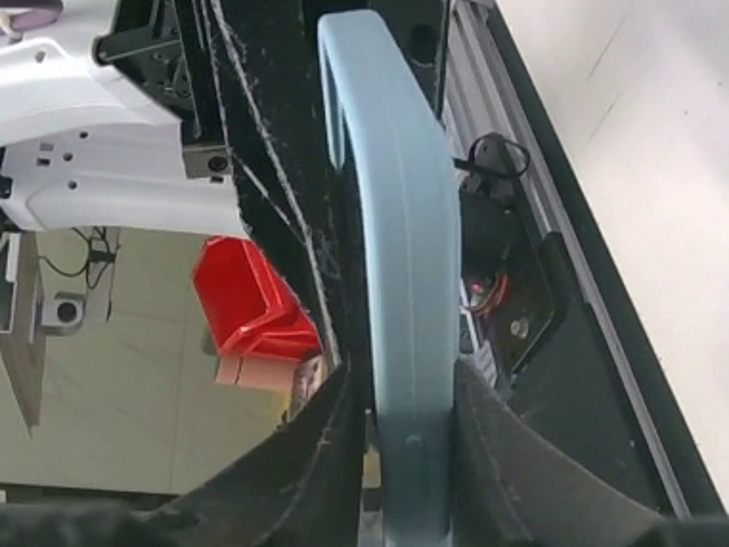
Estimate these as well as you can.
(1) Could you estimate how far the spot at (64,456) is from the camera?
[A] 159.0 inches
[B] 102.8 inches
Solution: B
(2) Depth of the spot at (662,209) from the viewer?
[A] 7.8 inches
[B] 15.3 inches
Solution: B
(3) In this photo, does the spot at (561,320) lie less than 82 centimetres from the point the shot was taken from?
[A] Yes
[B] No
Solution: A
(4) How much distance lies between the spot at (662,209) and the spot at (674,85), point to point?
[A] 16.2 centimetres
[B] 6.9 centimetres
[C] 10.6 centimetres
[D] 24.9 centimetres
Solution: B
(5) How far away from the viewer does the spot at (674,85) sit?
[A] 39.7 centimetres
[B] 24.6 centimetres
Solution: A
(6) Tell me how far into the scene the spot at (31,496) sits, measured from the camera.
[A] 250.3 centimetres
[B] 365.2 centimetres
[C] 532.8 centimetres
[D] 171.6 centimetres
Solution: A
